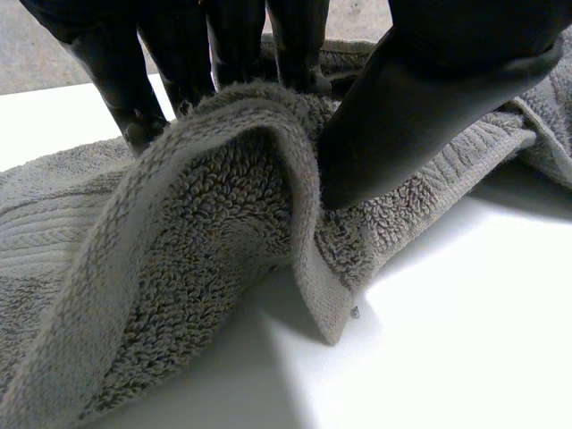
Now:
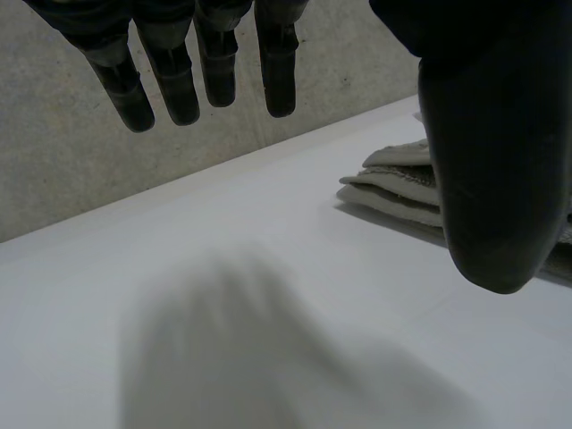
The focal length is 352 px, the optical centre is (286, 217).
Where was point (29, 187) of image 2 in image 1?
[16, 46]
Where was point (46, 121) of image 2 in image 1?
out of view
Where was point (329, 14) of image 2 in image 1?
out of view
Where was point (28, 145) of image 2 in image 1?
out of view
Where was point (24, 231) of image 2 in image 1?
[9, 90]
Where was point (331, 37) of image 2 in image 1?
out of view
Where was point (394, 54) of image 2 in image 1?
out of view
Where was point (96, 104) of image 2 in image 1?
out of view
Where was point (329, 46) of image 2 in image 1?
out of view
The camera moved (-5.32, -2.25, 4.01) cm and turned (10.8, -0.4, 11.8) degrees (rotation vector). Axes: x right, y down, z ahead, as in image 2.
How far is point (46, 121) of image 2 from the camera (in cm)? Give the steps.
In image 1: out of view, so can't triangulate
Estimated depth ≈ 52.1 cm
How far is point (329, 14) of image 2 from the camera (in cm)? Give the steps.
In image 1: out of view, so can't triangulate
Estimated depth ≈ 67.1 cm
